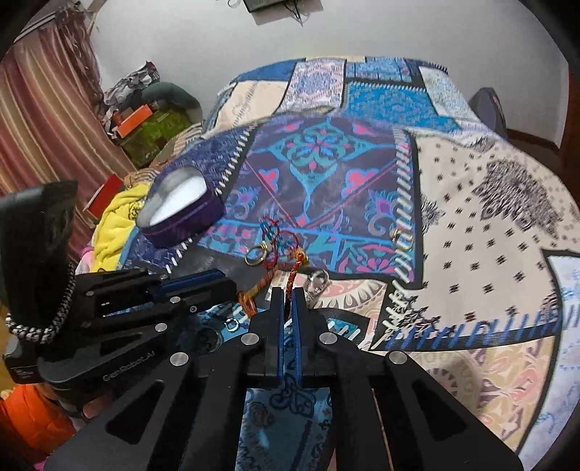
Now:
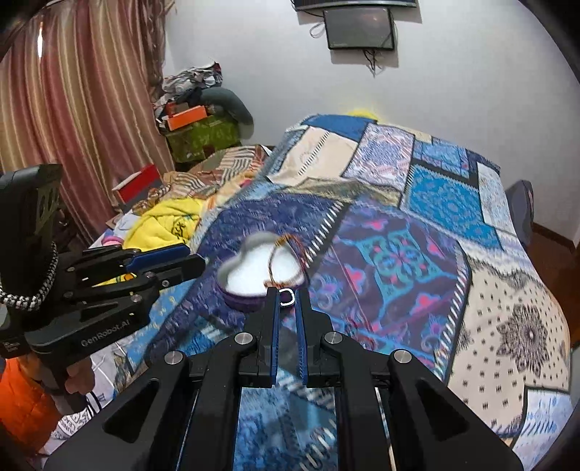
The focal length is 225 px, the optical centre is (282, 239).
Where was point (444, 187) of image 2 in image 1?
[385, 94]
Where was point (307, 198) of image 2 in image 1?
[225, 133]
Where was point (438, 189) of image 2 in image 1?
[378, 97]
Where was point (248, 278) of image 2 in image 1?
[165, 211]
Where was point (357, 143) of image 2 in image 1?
[287, 82]
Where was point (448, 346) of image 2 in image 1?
[409, 224]
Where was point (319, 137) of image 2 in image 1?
[248, 88]
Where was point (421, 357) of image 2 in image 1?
[371, 246]
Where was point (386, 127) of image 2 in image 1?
[315, 60]
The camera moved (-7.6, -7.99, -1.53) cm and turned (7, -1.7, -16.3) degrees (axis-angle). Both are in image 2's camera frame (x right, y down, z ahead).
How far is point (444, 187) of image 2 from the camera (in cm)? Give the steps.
Match in image 1: (385, 94)
Lens distortion: too large to triangulate
Depth by eye ≈ 46.6 cm
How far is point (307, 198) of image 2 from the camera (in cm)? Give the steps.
Match in image 1: (225, 133)
Lens distortion: too large to triangulate
Depth by eye ≈ 35.3 cm
